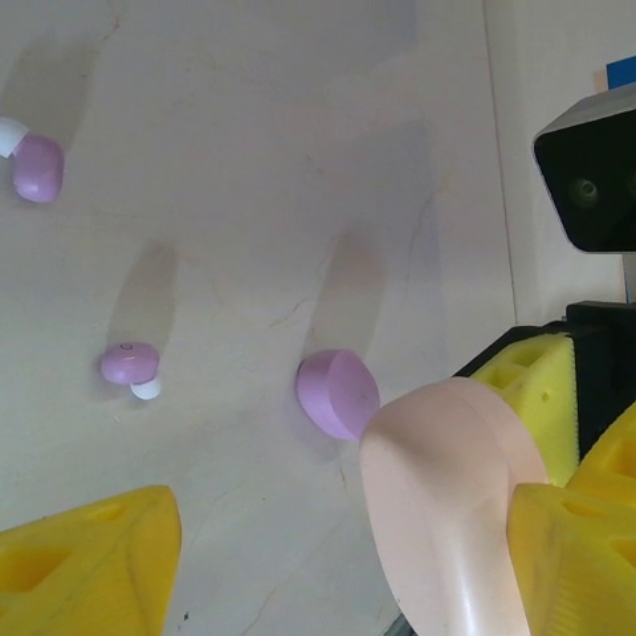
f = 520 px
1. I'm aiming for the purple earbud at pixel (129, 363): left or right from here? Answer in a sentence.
From the hand's current position, the purple earbud at pixel (129, 363) is to the left.
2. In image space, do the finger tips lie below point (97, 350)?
Yes.
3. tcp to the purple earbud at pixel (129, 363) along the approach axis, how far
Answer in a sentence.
Looking down the gripper's axis, the fingertips are behind the purple earbud at pixel (129, 363) by 91mm.
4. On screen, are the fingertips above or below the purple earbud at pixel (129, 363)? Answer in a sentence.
In the photo, the fingertips are below the purple earbud at pixel (129, 363).
